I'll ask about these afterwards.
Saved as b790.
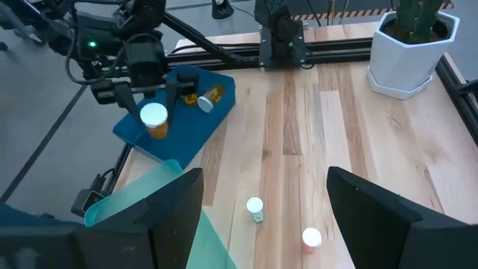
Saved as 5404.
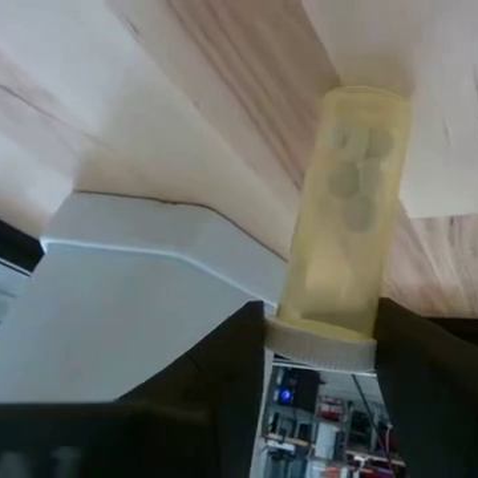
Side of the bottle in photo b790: left.
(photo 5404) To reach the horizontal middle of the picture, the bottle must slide left.
